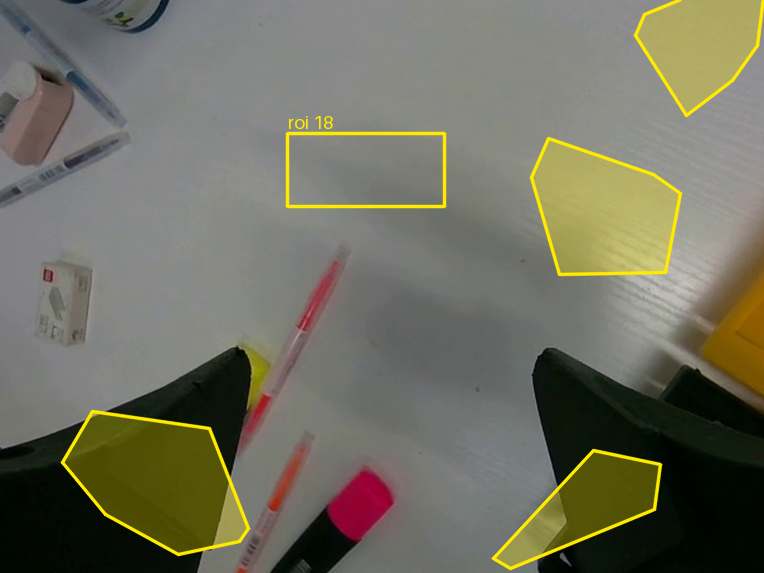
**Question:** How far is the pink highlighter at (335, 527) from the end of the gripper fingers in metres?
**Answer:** approx. 0.181 meters

